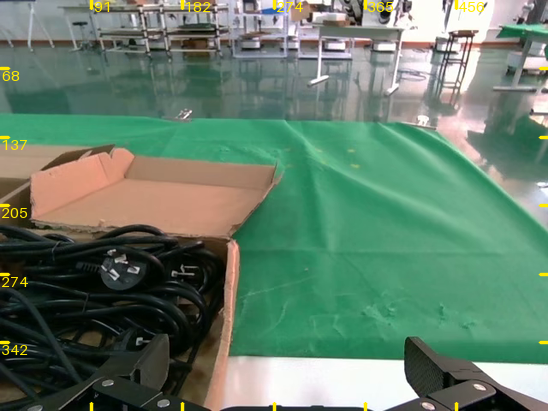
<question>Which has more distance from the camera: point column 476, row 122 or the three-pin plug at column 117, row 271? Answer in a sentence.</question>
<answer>Looking at the three-pin plug at column 117, row 271 and point column 476, row 122, the one further back is point column 476, row 122.</answer>
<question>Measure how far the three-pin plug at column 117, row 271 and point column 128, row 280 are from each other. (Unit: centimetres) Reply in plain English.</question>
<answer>Straight-line distance, the three-pin plug at column 117, row 271 to point column 128, row 280: 1.4 centimeters.</answer>
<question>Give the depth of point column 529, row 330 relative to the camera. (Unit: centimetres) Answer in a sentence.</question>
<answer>The depth of point column 529, row 330 is 27.7 centimeters.</answer>
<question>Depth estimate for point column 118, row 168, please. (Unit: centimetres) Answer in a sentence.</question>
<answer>Point column 118, row 168 has a depth from the camera of 50.1 centimeters.</answer>
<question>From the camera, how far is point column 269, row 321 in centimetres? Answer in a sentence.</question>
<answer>The depth of point column 269, row 321 is 28.9 centimeters.</answer>
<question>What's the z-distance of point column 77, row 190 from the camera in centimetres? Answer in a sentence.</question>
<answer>From the look of it, point column 77, row 190 is 42.4 centimeters from the camera.</answer>
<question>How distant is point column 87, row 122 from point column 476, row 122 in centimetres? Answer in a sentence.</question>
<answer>The distance of point column 476, row 122 from point column 87, row 122 is about 272.0 centimeters.</answer>
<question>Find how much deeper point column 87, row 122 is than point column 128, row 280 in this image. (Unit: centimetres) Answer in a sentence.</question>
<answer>How much farther point column 87, row 122 is than point column 128, row 280 from the camera: 44.1 centimeters.</answer>
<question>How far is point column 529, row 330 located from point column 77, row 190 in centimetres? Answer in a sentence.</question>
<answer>The distance from point column 529, row 330 to point column 77, row 190 is 50.2 centimeters.</answer>
